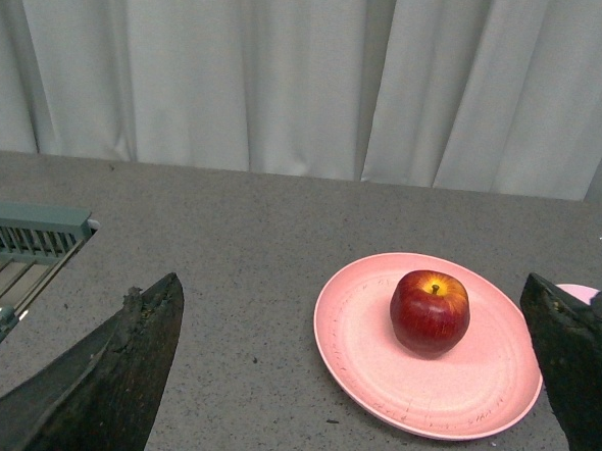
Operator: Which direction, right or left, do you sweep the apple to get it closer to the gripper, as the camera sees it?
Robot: left
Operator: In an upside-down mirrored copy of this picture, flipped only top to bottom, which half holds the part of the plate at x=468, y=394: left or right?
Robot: right
